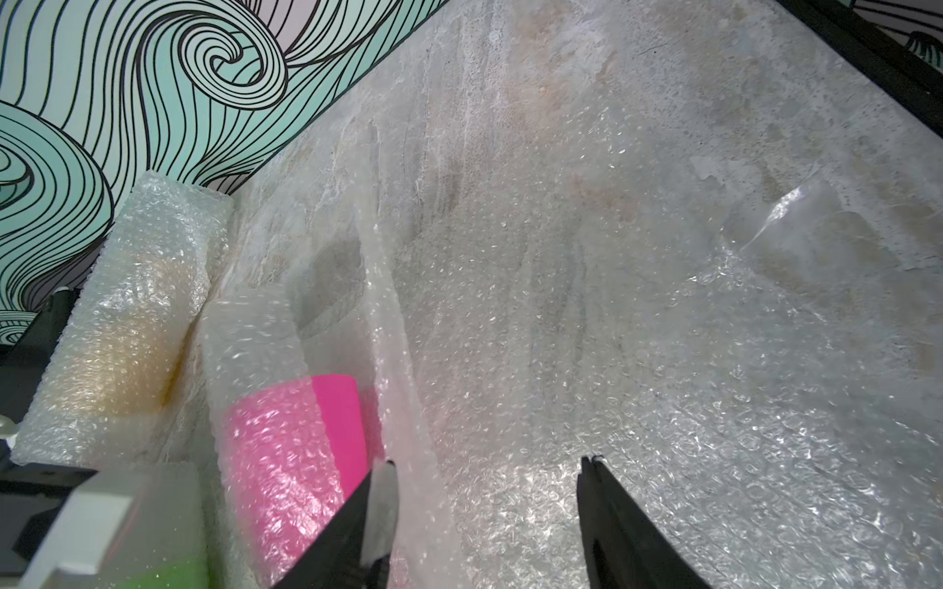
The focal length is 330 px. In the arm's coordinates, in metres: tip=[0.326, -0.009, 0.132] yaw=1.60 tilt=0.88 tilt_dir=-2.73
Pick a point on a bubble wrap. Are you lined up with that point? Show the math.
Bubble wrap: pixel (639, 332)
Where the gripper would land if lowered vertically: (563, 445)
Gap right in the image ≈ 0.051 m
Gap up in the image ≈ 0.064 m
Image right, in the arm's axes = (cos(yaw), sin(yaw)) = (cos(1.60), sin(1.60)) = (-0.029, 1.000)
Image up, in the arm's axes = (-sin(yaw), cos(yaw)) = (-1.000, -0.029)
Move = gap right × image right + gap up × image up = 0.051 × (-0.029, 1.000) + 0.064 × (-1.000, -0.029) = (-0.065, 0.049) m
Target = tip + move = (0.326, -0.009) + (-0.065, 0.049) = (0.261, 0.040) m
Length of the move = √((-0.065)² + 0.049²) = 0.081 m
Lined up (within 0.02 m)? 0.081 ≥ 0.02, so no
